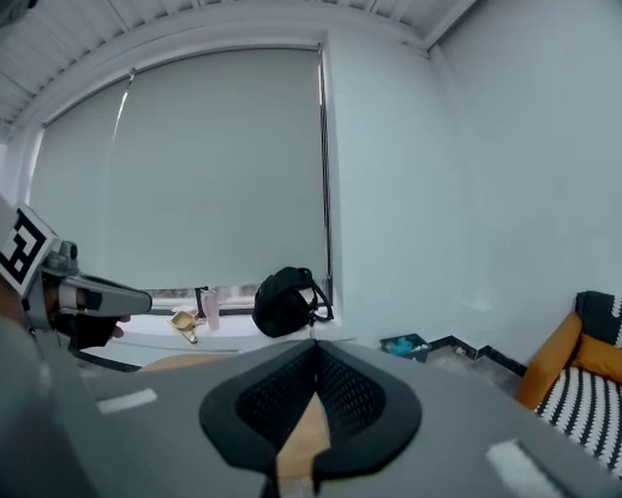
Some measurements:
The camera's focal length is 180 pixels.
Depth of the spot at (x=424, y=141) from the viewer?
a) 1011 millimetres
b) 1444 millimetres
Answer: a
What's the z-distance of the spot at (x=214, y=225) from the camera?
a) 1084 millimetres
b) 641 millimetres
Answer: a
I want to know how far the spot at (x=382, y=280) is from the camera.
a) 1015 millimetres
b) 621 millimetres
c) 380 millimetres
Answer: a
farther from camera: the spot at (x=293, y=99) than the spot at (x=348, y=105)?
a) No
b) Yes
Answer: b
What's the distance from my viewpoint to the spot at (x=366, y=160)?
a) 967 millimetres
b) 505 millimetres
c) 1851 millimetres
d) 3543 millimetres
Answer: a
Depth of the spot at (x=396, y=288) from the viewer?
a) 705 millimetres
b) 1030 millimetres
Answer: b
